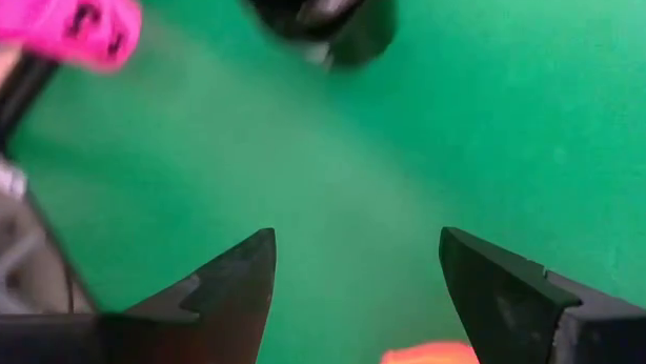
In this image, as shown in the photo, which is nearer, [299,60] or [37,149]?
[299,60]

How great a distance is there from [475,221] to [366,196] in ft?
0.341

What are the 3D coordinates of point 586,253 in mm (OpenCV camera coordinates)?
(215, 58, 270)

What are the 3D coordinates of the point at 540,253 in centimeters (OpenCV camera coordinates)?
(18.4, 6.0, 28.3)

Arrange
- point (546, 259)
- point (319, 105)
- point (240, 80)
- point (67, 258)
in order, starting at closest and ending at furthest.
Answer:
point (546, 259), point (319, 105), point (240, 80), point (67, 258)

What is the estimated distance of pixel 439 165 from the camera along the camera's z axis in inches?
12.79

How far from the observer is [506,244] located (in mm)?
293

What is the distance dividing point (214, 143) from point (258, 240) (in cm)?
35.9

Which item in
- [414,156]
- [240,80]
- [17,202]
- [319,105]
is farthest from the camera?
[17,202]

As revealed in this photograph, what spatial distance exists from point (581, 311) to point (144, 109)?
0.535m

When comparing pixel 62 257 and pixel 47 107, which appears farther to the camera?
pixel 47 107

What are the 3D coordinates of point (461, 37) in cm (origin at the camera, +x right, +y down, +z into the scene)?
(13.8, -14.5, 33.7)

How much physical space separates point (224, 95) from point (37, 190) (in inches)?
14.42

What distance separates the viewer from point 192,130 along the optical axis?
1.467 ft

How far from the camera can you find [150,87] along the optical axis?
1.602 feet

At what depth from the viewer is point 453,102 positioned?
32.9 cm

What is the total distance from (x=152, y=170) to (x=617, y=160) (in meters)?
0.507

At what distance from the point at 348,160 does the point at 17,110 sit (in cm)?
59.2

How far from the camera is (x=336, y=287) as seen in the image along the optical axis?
0.343 metres

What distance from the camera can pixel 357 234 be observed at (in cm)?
34.4

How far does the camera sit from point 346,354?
1.078 ft

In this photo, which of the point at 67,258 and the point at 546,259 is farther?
the point at 67,258

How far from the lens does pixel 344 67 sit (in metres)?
0.378
